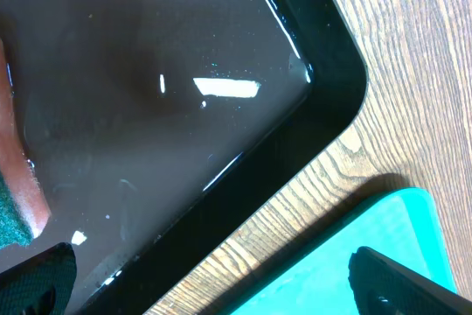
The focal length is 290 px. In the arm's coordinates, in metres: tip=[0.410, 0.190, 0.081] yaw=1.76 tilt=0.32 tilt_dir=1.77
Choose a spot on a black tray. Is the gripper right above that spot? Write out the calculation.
Black tray: at (194, 114)
Where the gripper would land: (166, 155)
Offset right in the picture: about 0.017 m
Offset up in the picture: about 0.024 m
Picture right, in the arm's axes = (cos(yaw), sin(yaw)) = (cos(1.76), sin(1.76)) = (-0.188, 0.982)
Picture up, in the arm's axes = (-sin(yaw), cos(yaw)) = (-0.982, -0.188)
Move = offset right * picture right + offset up * picture up = 0.017 * (-0.188, 0.982) + 0.024 * (-0.982, -0.188) = (-0.027, 0.012) m
New position = tip + move = (0.410, 0.190) + (-0.027, 0.012) = (0.383, 0.202) m
Length of the move = sqrt((-0.027)^2 + 0.012^2) = 0.030 m
Lined up (within 0.02 m)? 0.030 >= 0.02, so no
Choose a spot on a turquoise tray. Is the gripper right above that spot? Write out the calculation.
Turquoise tray: at (396, 229)
Where the gripper would land: (166, 155)
Offset right in the picture: about 0.220 m
Offset up in the picture: about -0.109 m
Picture right, in the arm's axes = (cos(yaw), sin(yaw)) = (cos(1.76), sin(1.76)) = (-0.188, 0.982)
Picture up, in the arm's axes = (-sin(yaw), cos(yaw)) = (-0.982, -0.188)
Move = offset right * picture right + offset up * picture up = 0.220 * (-0.188, 0.982) + (-0.109) * (-0.982, -0.188) = (0.066, 0.237) m
New position = tip + move = (0.410, 0.190) + (0.066, 0.237) = (0.476, 0.427) m
Length of the move = sqrt(0.066^2 + 0.237^2) = 0.246 m
Lined up (within 0.02 m)? 0.246 >= 0.02, so no
